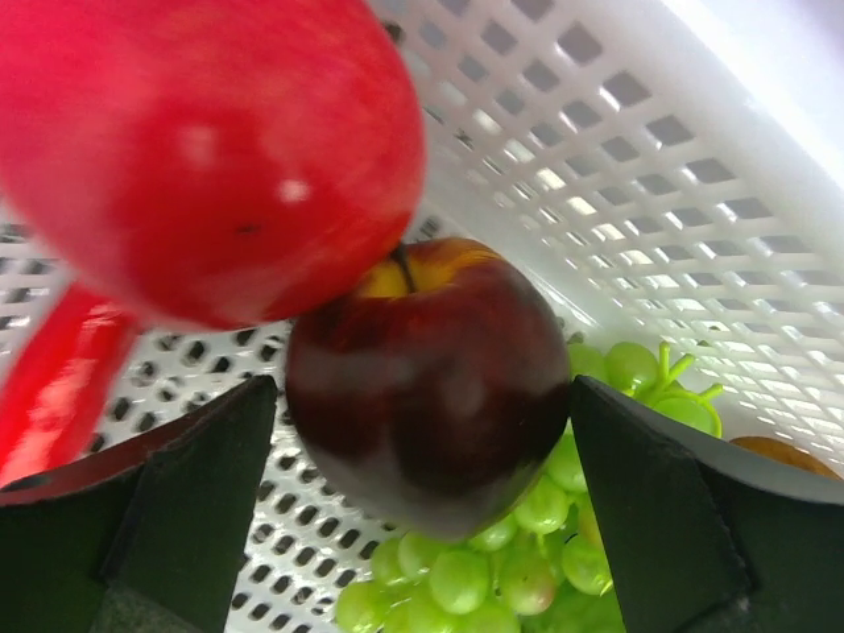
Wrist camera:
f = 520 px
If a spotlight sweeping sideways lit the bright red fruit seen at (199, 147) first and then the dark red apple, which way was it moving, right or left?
right
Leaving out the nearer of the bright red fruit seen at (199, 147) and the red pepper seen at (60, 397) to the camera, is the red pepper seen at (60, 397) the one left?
yes
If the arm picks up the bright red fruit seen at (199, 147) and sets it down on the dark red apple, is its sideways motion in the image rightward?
yes
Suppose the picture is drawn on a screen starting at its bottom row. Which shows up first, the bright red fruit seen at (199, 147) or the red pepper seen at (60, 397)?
the red pepper
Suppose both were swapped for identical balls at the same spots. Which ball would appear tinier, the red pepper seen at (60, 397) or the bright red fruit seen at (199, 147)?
the red pepper
